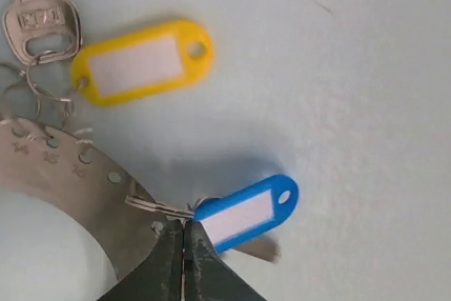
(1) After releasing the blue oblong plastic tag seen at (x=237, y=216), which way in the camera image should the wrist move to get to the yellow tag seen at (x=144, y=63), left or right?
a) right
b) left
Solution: b)
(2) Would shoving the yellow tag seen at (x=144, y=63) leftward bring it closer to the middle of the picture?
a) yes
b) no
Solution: b)
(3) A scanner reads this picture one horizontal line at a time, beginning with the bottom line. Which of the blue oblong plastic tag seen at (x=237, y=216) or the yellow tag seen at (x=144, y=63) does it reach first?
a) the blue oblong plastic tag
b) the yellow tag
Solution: a)
